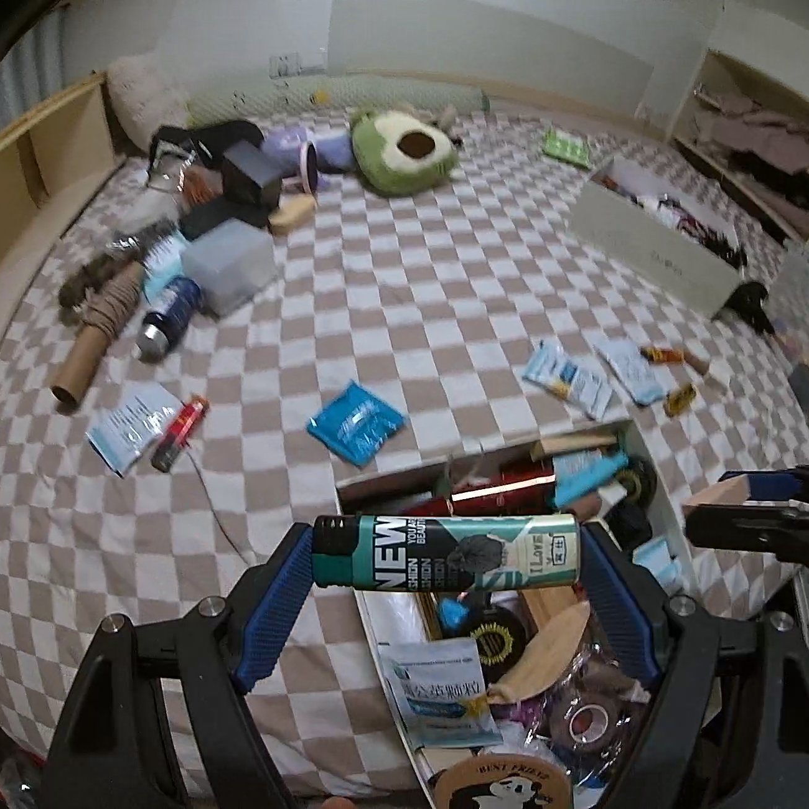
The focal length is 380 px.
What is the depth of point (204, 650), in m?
0.05
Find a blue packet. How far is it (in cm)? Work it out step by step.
Location: (355, 422)
Edge pixels: (330, 450), (379, 398)
Size in pixels = sqrt((379 - 330)^2 + (450 - 398)^2) = 71 px
Actual size ≈ 6.5 cm
Distance = focal length * actual size / size in pixels = 380 * 6.5 / 71 = 34.8 cm
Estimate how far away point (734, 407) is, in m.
0.44
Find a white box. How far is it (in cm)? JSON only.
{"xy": [603, 217], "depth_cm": 52.0}
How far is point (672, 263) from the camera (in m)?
0.51
